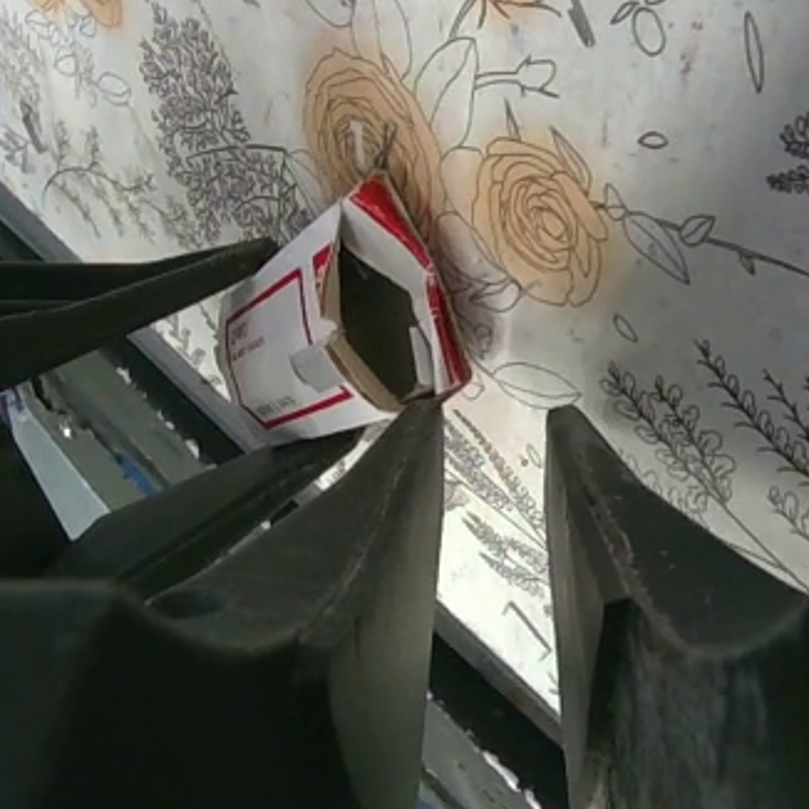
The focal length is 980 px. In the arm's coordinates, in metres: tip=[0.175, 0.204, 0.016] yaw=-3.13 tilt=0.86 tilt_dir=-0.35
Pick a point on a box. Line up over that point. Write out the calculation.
Box: pixel (336, 333)
Spot straight below the gripper: (554, 385)
Gap right in the picture ≈ -0.033 m
Gap up in the picture ≈ 0.002 m
Picture right, in the arm's axes = (cos(yaw), sin(yaw)) = (cos(-3.13), sin(-3.13)) = (-1.000, -0.012)
Picture up, in the arm's axes = (-sin(yaw), cos(yaw)) = (0.012, -1.000)
Move = gap right × picture right + gap up × picture up = -0.033 × (-1.000, -0.012) + 0.002 × (0.012, -1.000) = (0.033, -0.002) m
New position = tip + move = (0.175, 0.204) + (0.033, -0.002) = (0.208, 0.202) m
Length of the move = √(0.033² + (-0.002)²) = 0.033 m
Already lined up (within 0.02 m)? 0.033 ≥ 0.02, so no
